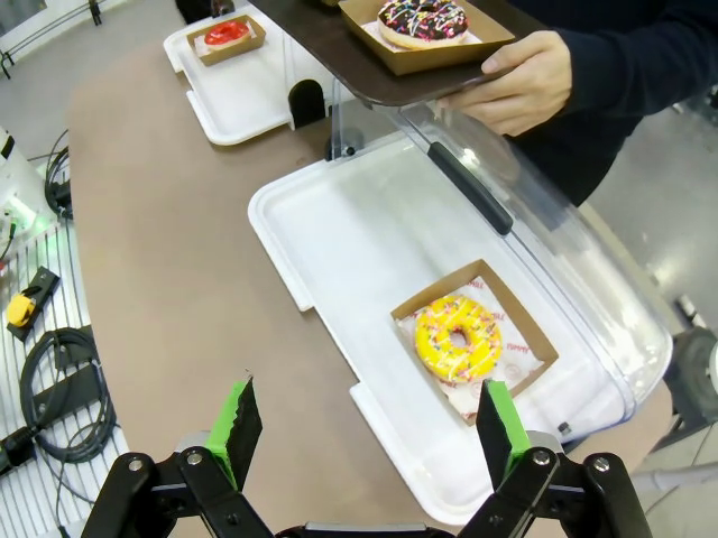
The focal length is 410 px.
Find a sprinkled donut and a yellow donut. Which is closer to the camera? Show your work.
Sprinkled donut: pixel (420, 25), depth ≈ 32.9 cm
Yellow donut: pixel (450, 314), depth ≈ 41.2 cm
Compare the depths: 32.9 < 41.2
Closer: sprinkled donut
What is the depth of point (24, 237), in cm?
66.0
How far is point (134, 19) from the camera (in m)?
2.399
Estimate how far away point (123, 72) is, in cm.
70.2
